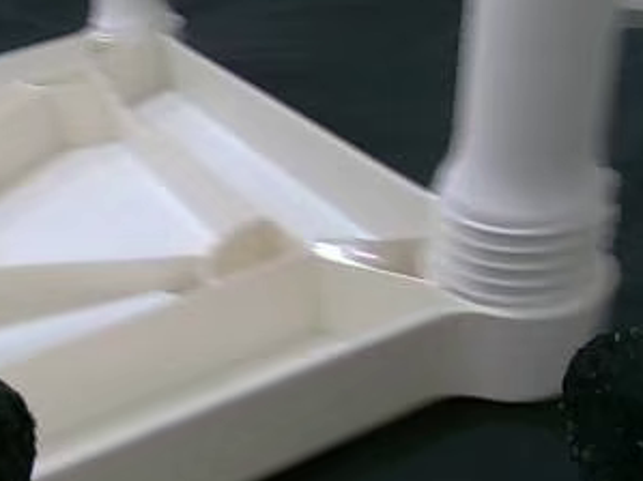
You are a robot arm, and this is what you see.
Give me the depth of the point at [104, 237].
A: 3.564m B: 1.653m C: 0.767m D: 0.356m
D
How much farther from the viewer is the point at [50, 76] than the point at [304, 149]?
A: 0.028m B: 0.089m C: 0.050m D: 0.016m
B
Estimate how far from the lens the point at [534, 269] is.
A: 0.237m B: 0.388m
A
